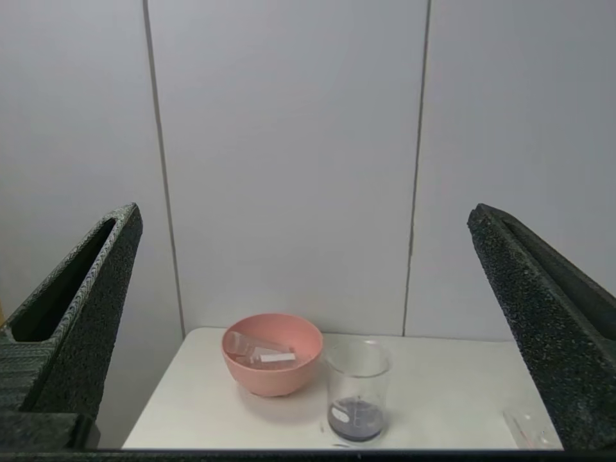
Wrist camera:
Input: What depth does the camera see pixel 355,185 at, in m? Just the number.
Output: 0.655
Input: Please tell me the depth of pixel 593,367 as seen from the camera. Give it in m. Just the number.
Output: 0.076
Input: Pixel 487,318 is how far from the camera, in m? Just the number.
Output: 0.730
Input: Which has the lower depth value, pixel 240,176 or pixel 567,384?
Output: pixel 567,384
